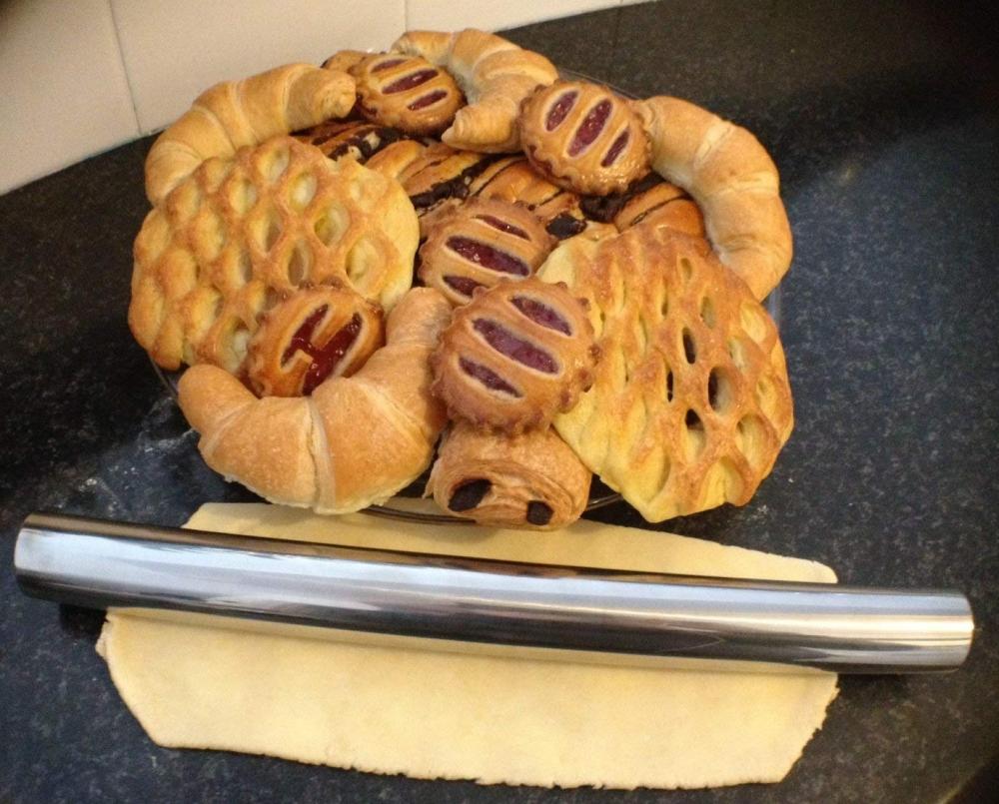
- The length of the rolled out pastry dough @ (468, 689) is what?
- 32.1 centimetres
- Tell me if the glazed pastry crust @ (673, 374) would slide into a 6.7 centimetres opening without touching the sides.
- no
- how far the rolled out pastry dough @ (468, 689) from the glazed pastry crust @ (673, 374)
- 16.7 centimetres
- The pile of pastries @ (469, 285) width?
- 30.3 centimetres
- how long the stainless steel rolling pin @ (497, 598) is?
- 40.7 centimetres
